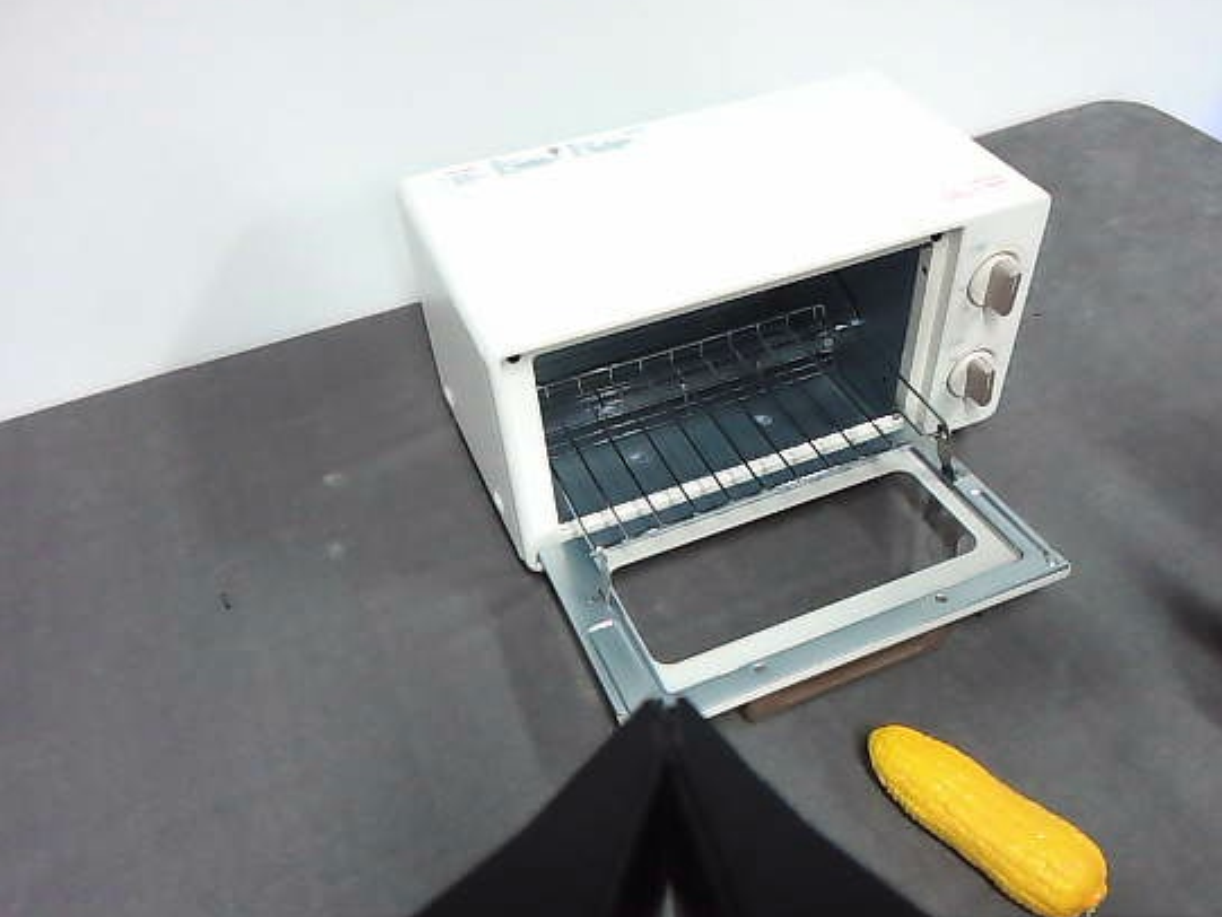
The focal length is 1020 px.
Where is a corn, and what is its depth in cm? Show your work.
Pixel: (1022, 845)
Endpoints: (962, 854), (1007, 786)
Size in the image = sqrt((1007 - 962)**2 + (854 - 786)**2) = 82 px
Physical size ~ 4.2 cm
Distance from the camera = focal length * physical size / size in the image = 1020 * 4.2 / 82 = 52.2 cm
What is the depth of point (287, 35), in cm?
73.0
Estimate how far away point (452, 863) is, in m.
0.554
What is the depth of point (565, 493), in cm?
67.7
